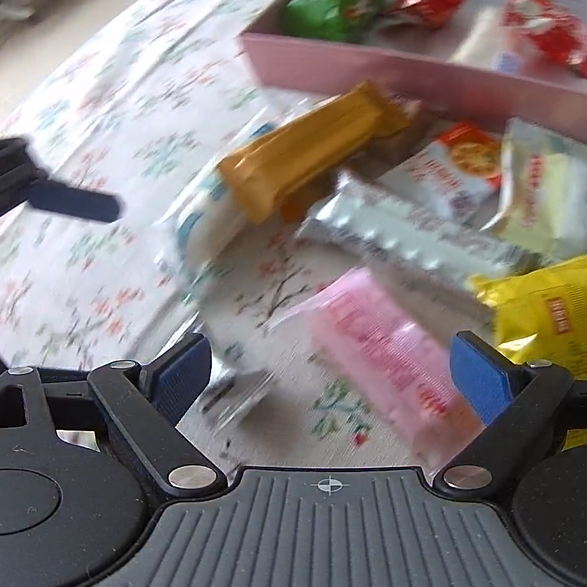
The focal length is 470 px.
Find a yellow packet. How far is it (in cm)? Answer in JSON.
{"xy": [283, 160], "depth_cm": 24.0}
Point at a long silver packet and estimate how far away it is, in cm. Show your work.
Pixel: (363, 220)
Edge pixels: (407, 273), (430, 211)
Apparent span = √((430 - 407)² + (273 - 211)²) = 66 px
Physical span ≈ 3.0 cm
Depth = focal length · physical span / apparent span = 470 · 3.0 / 66 = 21.4 cm
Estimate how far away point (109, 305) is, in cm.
25.0
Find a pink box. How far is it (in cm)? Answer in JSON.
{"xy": [405, 61], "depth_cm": 26.0}
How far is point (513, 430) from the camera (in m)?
0.067
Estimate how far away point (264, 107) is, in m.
0.324
